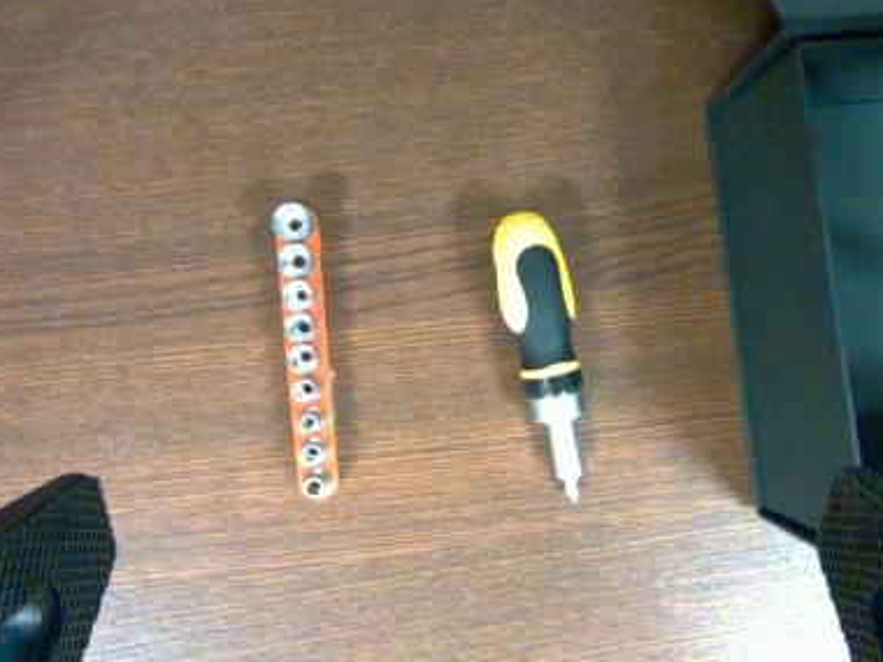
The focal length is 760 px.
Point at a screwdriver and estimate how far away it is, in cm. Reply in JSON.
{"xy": [533, 282], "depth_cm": 29.9}
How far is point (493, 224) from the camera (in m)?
0.33
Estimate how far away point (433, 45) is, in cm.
34.3
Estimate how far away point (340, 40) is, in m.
0.34
